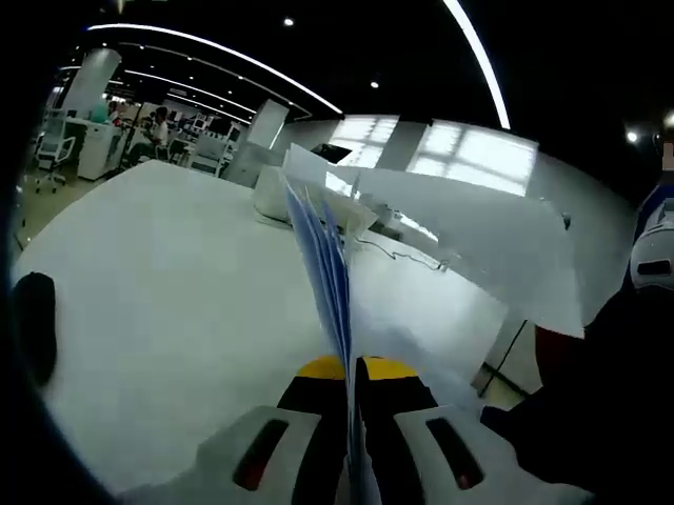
With the white table seen at x=169, y=305 set to zero depth, pixel x=249, y=172 sits at 112.5 cm.
With pixel x=184, y=157 set to zero depth, pixel x=399, y=148 sits at 102.1 cm.
With pixel x=479, y=338 set to zero depth, the printer seen at x=275, y=195 sits at 14.1 cm.
With pixel x=213, y=359 set to zero depth, pixel x=498, y=152 sits at 207.6 cm.
